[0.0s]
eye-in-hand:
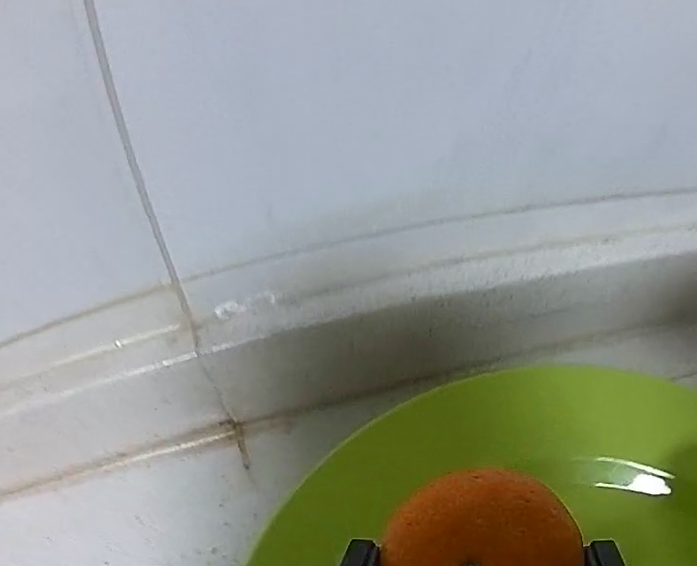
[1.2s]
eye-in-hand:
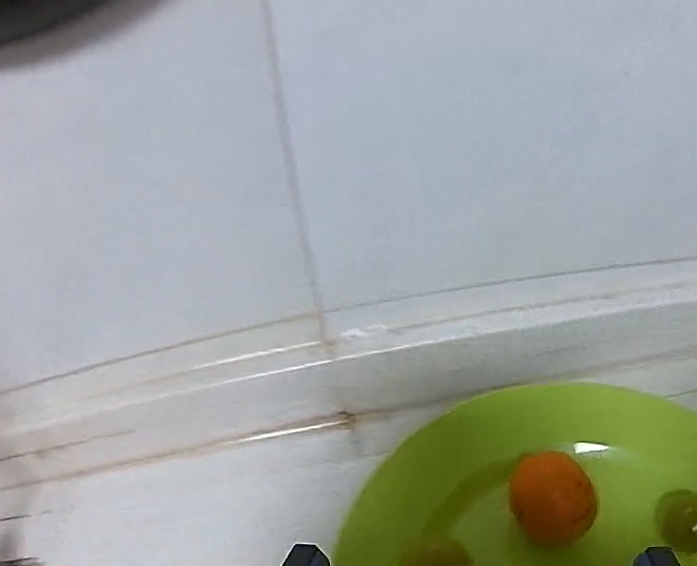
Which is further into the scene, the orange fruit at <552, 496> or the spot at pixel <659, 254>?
spot at pixel <659, 254>
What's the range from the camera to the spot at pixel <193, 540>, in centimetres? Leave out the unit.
27.0
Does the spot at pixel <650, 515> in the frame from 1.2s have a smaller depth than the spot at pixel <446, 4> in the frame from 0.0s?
nope
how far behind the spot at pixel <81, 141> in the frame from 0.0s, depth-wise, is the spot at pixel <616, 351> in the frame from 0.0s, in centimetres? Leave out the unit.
7.6
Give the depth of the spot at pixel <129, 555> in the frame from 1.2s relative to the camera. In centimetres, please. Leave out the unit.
26.9
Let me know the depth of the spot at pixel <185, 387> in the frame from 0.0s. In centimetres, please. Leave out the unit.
20.1
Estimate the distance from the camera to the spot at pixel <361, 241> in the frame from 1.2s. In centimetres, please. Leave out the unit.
27.3
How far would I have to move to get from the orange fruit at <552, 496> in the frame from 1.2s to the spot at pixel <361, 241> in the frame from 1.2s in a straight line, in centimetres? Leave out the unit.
14.1
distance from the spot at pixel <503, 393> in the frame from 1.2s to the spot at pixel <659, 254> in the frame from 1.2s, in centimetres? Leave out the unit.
11.8
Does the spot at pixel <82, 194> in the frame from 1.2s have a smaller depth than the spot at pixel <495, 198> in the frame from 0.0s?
nope
